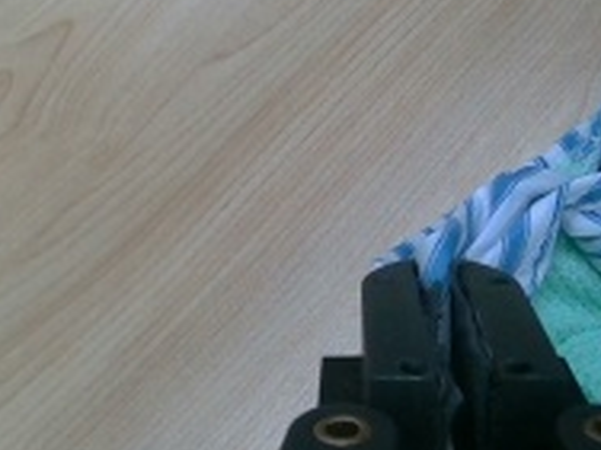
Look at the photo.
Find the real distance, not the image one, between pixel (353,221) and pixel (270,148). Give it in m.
0.034 m.
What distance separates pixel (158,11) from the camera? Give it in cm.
23.2 cm.
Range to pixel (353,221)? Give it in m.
0.193 m.
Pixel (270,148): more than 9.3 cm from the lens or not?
Yep.
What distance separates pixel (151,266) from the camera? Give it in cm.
19.6 cm.
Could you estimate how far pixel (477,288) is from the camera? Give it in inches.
3.4 in.
